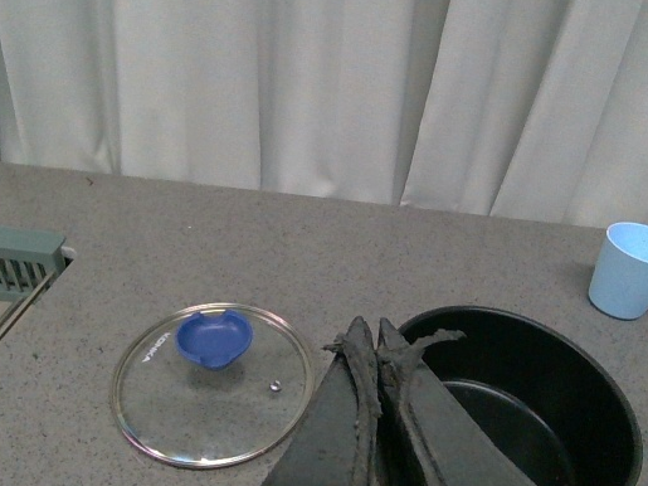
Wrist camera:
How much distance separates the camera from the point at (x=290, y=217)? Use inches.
26.0in
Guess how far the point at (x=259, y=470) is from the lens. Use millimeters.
364mm
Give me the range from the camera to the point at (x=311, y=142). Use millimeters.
671mm
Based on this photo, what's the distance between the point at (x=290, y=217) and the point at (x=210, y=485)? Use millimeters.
373mm
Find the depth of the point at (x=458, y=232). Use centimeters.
66.0cm
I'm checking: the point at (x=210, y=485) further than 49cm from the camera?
nope
